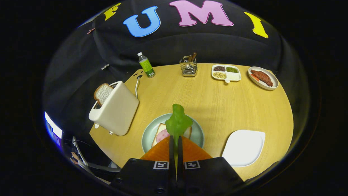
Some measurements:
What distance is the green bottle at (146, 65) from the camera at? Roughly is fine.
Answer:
0.54 m
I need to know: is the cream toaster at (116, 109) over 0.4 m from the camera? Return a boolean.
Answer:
false
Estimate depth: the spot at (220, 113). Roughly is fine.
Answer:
0.29 m
